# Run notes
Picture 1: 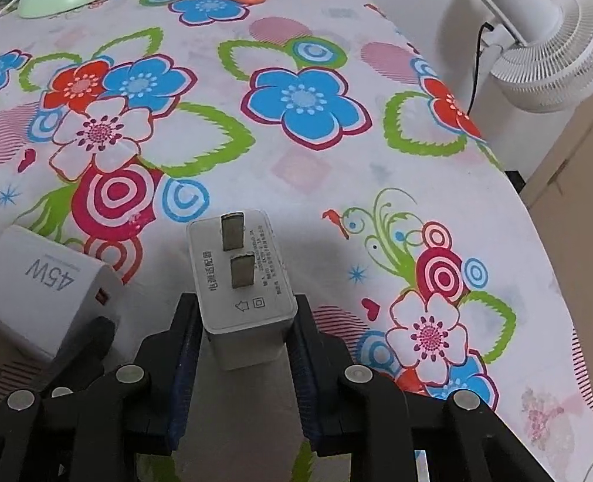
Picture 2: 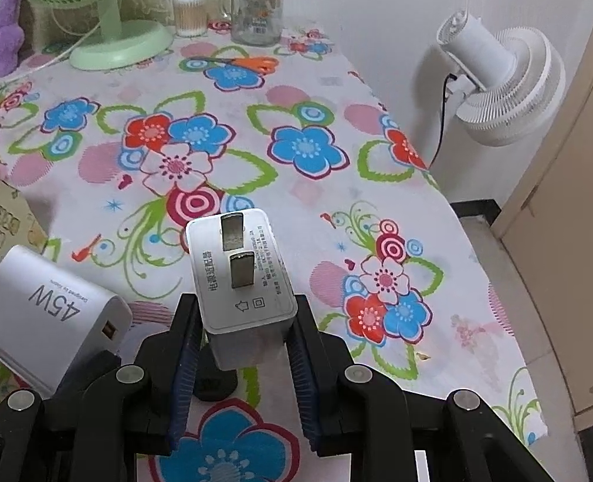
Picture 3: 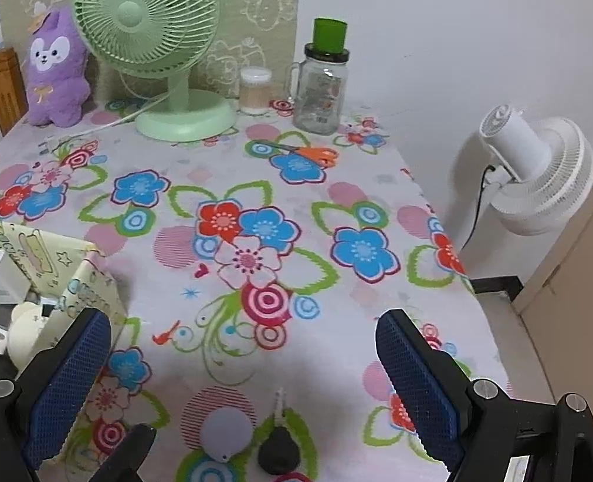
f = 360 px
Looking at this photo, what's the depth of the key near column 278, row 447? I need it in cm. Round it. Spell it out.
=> Twenty-four centimetres.
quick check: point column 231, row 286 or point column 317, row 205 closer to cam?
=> Point column 231, row 286.
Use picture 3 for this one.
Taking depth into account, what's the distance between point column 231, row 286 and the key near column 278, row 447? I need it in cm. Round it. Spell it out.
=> Sixteen centimetres.
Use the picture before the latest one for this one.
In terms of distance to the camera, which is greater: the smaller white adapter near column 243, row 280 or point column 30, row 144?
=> Point column 30, row 144.
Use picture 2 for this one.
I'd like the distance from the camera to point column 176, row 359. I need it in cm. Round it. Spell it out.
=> Eight centimetres.
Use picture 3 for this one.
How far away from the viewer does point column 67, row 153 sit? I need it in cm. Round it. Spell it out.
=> Forty-seven centimetres.
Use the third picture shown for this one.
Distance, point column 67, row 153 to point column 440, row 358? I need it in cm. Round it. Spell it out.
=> Fifty-seven centimetres.
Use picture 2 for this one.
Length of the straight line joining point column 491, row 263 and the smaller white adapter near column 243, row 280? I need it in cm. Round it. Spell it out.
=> One hundred thirty-nine centimetres.
